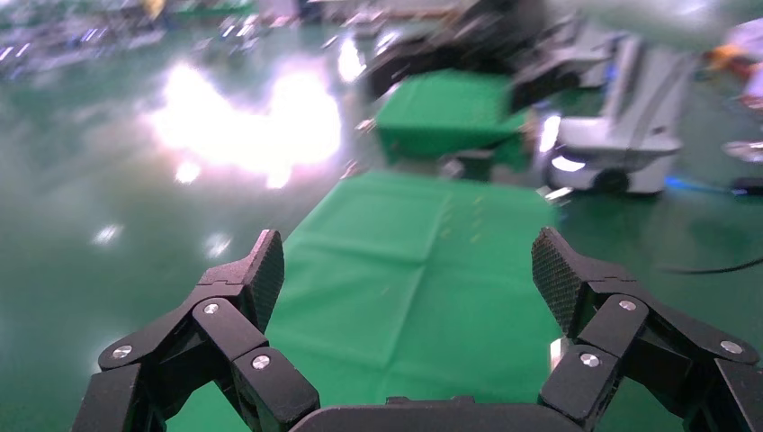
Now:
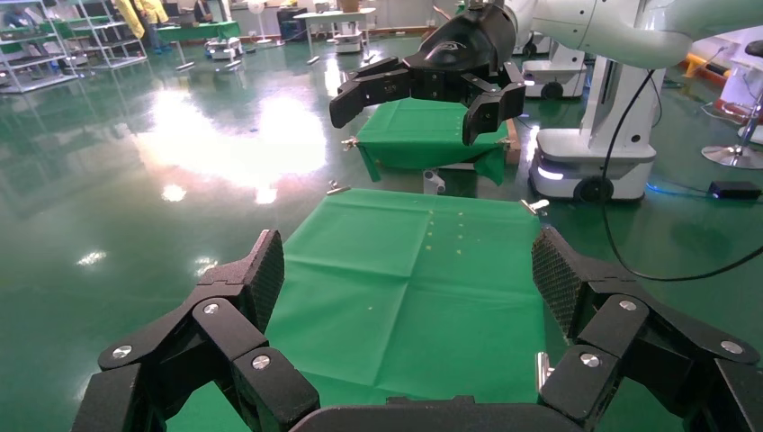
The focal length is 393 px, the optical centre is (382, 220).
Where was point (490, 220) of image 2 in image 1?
[507, 208]
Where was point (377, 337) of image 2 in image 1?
[391, 319]
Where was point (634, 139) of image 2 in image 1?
[657, 131]
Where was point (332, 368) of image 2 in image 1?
[346, 348]
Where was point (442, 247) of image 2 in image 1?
[457, 232]
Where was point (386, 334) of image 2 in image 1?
[400, 317]
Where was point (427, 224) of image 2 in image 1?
[444, 210]
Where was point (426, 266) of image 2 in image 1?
[442, 252]
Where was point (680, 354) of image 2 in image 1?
on the gripper
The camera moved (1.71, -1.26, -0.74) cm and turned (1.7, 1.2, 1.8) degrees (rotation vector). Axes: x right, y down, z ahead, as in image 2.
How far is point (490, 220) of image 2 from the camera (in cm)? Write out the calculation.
Match in image 1: (507, 208)
Lens distortion: small
With the camera's turn undone = (507, 208) rotated by (-1.7, -1.2, -1.8) degrees = (498, 216)
Parallax in x = 498 − 490 = 8 px, too small to triangulate
Depth by eye ≈ 106.5 cm
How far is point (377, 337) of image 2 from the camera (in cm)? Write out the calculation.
Match in image 1: (391, 319)
Lens distortion: small
With the camera's turn undone = (391, 319) rotated by (-1.7, -1.2, -1.8) degrees = (386, 331)
Parallax in x = 386 − 377 = 9 px, too small to triangulate
Depth by eye ≈ 74.4 cm
